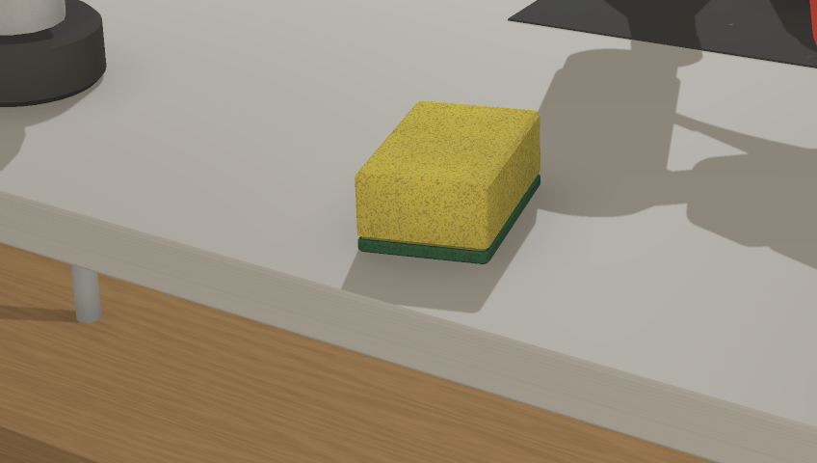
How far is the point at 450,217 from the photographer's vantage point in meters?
0.992

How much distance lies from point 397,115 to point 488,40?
121 millimetres

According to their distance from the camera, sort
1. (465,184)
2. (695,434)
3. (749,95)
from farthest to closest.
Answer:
(749,95) > (465,184) > (695,434)

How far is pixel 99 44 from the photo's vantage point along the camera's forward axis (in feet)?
3.993

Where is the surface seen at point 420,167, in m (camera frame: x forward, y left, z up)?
(1.003, -0.005, 0.029)

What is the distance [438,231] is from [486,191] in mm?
30

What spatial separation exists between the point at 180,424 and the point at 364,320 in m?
1.351

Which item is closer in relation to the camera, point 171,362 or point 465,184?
point 465,184

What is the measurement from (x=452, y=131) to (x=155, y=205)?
0.147m

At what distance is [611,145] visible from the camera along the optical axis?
1.120 m

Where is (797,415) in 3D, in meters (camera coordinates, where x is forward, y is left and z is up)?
(0.865, -0.149, -0.070)

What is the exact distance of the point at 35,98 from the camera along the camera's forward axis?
3.910 feet

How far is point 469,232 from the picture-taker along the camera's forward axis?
3.256ft

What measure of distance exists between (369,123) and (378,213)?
0.161 m

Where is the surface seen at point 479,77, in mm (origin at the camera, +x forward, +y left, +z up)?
(1213, -38, 83)

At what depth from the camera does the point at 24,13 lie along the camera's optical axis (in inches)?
46.94

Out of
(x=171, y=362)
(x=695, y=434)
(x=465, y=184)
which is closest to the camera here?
(x=695, y=434)

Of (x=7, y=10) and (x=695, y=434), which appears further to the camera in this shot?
(x=7, y=10)

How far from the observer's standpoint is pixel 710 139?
1.122 m

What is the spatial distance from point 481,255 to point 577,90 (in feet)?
0.725

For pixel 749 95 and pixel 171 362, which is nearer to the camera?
pixel 749 95

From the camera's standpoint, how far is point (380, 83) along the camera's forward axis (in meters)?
1.210

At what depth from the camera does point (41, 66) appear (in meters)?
1.186
